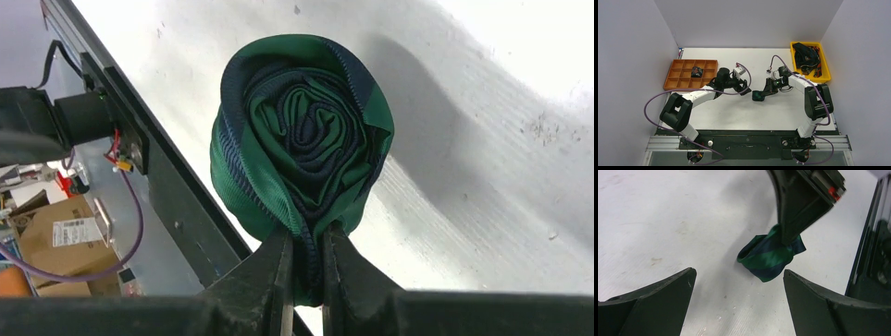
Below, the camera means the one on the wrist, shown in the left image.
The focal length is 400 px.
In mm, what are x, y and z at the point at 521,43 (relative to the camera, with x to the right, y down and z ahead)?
(78, -44, 137)

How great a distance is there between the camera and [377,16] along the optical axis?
0.180 meters

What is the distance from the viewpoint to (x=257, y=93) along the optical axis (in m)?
0.142

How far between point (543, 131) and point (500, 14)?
0.044 metres

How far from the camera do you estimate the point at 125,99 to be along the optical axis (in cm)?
51.0

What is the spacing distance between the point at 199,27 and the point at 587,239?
281 mm

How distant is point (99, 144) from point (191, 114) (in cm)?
40.0

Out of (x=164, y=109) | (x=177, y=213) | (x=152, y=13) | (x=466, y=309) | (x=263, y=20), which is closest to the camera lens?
(x=466, y=309)

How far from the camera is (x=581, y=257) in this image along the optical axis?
142mm

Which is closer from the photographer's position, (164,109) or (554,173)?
(554,173)

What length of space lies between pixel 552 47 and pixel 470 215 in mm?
76

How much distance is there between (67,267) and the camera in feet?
3.382

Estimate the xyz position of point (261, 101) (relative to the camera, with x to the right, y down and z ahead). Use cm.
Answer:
(-1.2, -2.3, 14.0)

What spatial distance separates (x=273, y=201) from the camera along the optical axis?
12.7cm

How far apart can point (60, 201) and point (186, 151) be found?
3.031 feet

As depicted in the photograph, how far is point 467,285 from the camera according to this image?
187mm

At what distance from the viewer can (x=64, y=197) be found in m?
1.158

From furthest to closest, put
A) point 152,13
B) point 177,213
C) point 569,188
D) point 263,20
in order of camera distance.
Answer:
point 177,213 → point 152,13 → point 263,20 → point 569,188

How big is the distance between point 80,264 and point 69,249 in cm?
5.1

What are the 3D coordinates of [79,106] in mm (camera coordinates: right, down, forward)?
(-273, -77, 516)

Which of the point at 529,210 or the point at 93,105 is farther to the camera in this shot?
the point at 93,105

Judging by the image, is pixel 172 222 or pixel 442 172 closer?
pixel 442 172

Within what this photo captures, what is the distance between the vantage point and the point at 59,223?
3.593 feet
